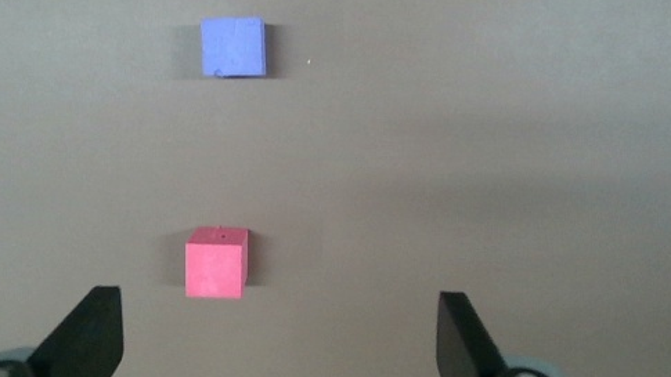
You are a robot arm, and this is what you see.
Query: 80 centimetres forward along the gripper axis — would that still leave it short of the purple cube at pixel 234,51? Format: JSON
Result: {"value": false}
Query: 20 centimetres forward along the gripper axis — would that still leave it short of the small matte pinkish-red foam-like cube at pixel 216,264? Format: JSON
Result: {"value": true}
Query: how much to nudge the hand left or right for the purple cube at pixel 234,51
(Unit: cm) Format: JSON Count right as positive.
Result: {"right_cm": -7.3}
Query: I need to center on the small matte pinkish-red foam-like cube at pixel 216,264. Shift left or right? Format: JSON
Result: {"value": "left"}
